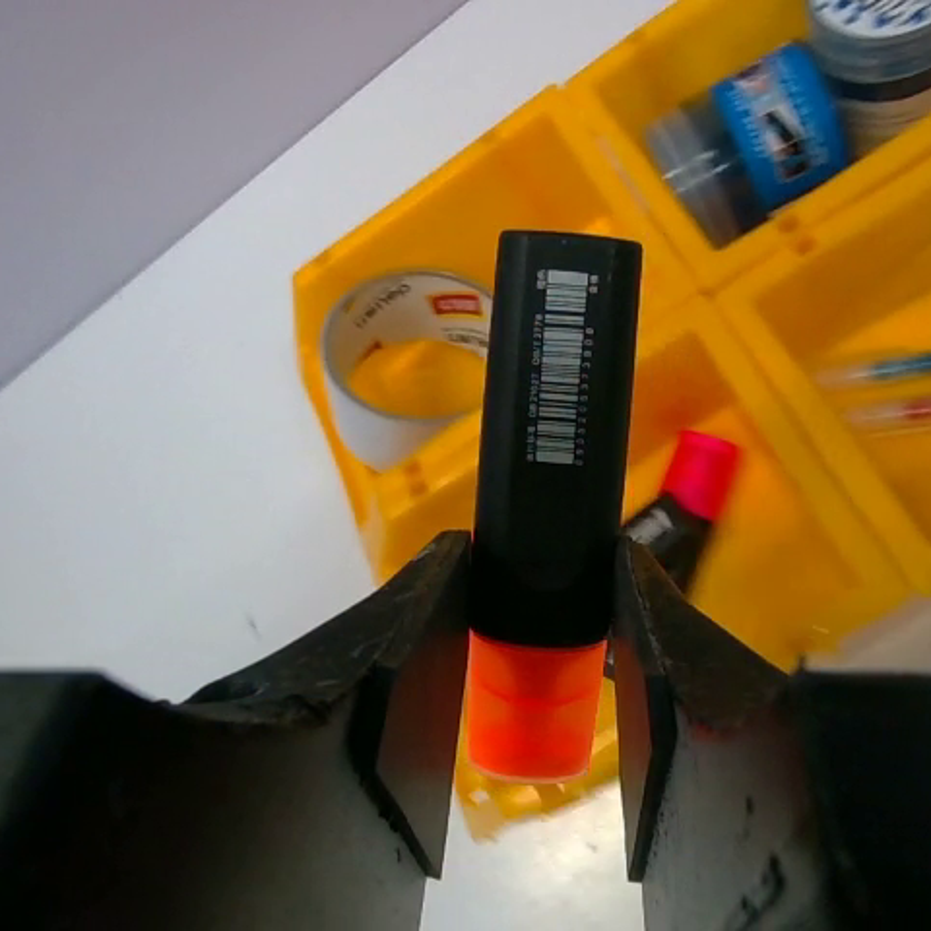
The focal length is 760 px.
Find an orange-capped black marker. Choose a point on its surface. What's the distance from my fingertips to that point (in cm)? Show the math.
Where the fingertips would meet: pixel (541, 557), depth ≈ 14.9 cm
Orange-capped black marker: pixel (561, 353), depth ≈ 12.5 cm
Forward = object depth - fingertip depth = 12.5 - 14.9 = -2.4 cm
Right of the fingertips ≈ 0.4 cm
Down from the fingertips ≈ -3.6 cm
Total distance = √(forward² + right² + down²) = √((-2.4)² + 0.4² + (-3.6)²) = 4.3 cm
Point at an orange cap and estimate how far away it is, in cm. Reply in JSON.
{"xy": [530, 703], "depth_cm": 13.2}
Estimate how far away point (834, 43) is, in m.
0.277
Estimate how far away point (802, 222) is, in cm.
25.2
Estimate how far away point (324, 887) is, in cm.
6.3
